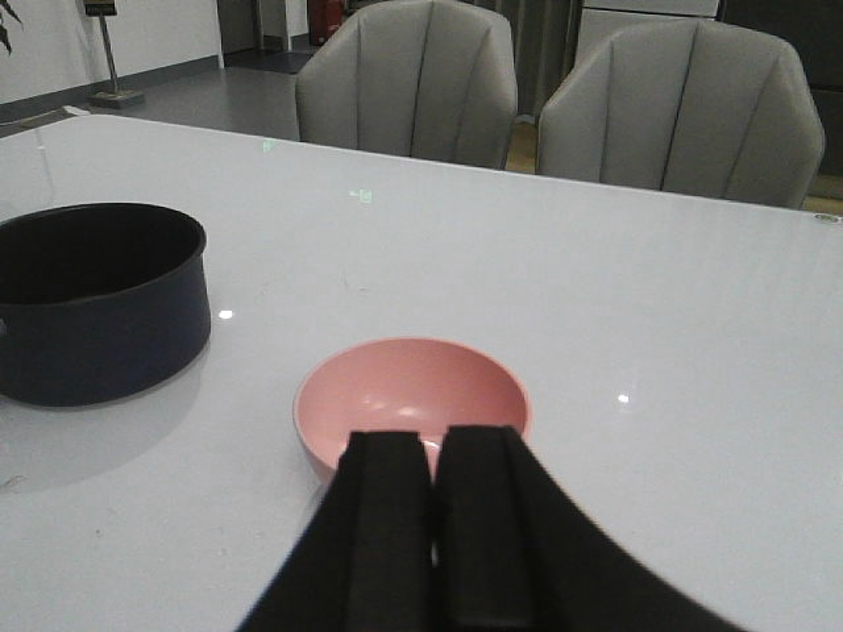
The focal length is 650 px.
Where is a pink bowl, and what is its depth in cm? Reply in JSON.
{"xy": [419, 385], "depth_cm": 42.3}
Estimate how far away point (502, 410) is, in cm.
38.5
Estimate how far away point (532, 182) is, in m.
0.872
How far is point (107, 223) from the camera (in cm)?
54.1
